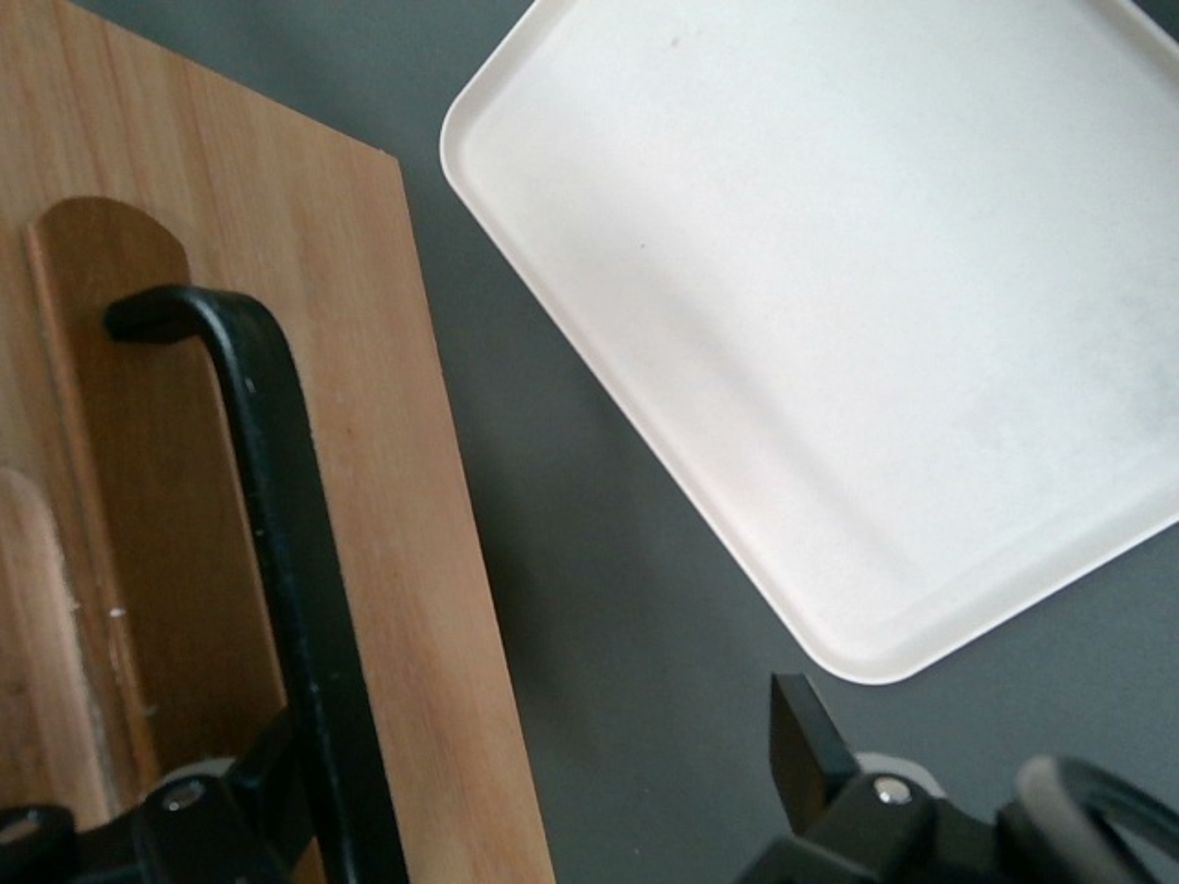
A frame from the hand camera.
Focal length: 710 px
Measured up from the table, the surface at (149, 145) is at 0.248 meters.
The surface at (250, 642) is 0.259 meters above the table.
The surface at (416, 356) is 0.176 meters above the table.
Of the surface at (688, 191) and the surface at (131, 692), the surface at (131, 692) is higher.
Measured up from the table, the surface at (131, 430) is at 0.272 meters.
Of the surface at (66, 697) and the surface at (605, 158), the surface at (66, 697) is higher.
